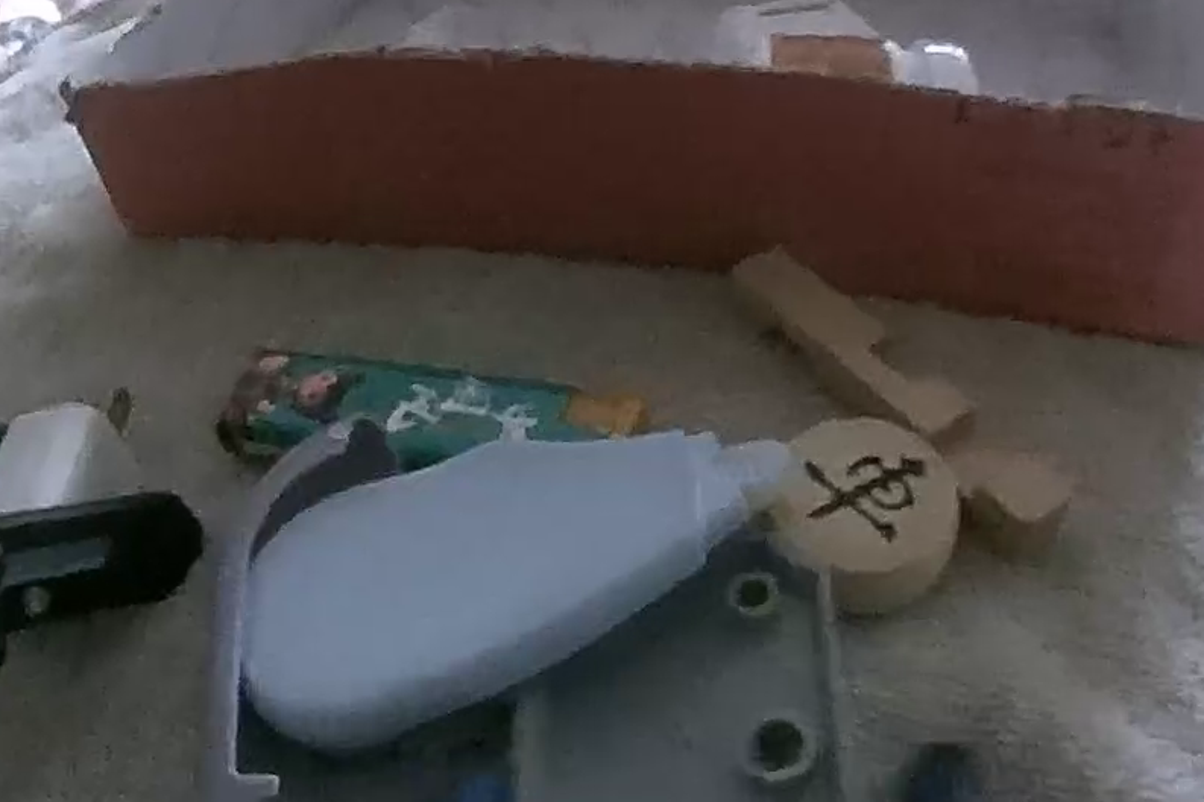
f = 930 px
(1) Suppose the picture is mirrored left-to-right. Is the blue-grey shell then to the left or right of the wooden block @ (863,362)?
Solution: right
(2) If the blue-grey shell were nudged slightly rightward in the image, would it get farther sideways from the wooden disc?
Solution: no
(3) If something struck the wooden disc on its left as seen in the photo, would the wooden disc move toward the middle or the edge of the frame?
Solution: the edge
